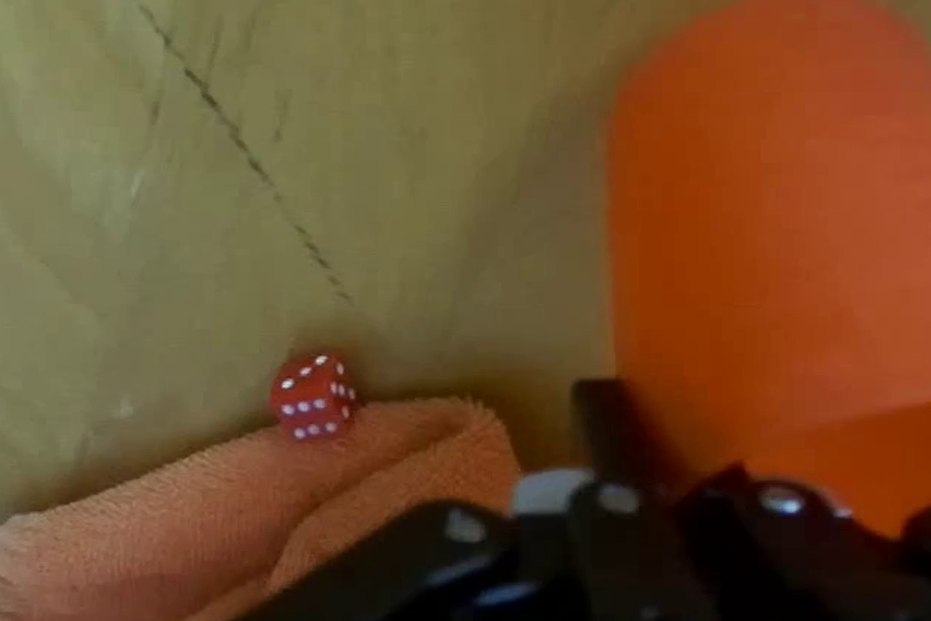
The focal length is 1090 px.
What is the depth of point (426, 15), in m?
0.210
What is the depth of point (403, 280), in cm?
24.6
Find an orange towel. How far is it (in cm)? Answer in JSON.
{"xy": [218, 580], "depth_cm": 29.1}
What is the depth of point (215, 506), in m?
0.276
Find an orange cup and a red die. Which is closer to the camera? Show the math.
Orange cup: at (841, 239), depth ≈ 14.9 cm
Red die: at (315, 394), depth ≈ 25.1 cm
Depths: 14.9 < 25.1
Answer: orange cup
